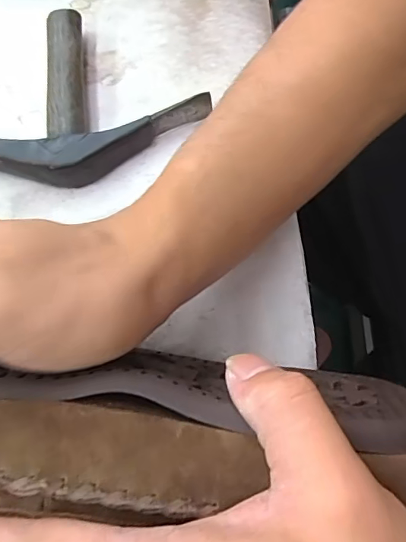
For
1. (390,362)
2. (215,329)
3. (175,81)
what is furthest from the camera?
(390,362)

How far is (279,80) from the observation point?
216 millimetres

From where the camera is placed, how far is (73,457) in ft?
0.541

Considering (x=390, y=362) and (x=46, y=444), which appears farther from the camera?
(x=390, y=362)

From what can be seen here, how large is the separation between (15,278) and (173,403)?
2.67 inches

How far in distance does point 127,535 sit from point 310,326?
14.3cm

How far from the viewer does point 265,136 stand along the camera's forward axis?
0.684 feet

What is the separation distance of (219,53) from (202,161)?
0.163 m

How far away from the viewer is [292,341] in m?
0.254

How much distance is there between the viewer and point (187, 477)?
6.51 inches

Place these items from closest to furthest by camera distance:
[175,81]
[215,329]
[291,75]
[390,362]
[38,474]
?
[38,474] → [291,75] → [215,329] → [175,81] → [390,362]

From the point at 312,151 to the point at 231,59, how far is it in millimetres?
140

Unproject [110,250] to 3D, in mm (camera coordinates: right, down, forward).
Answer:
(-34, -8, 177)

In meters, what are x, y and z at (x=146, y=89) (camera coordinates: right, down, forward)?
(-0.039, -0.124, 0.312)

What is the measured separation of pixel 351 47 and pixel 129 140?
5.41 inches

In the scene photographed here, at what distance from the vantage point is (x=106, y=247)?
178mm

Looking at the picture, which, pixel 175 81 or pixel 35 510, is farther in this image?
pixel 175 81

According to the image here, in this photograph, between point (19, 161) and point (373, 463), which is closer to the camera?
point (373, 463)

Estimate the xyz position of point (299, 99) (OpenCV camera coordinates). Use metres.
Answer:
(0.045, -0.081, 0.213)

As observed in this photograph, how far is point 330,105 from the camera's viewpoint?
0.708 feet

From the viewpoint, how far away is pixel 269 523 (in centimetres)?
14.3

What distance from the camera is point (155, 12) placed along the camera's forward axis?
0.338 metres

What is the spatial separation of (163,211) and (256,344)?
0.321ft
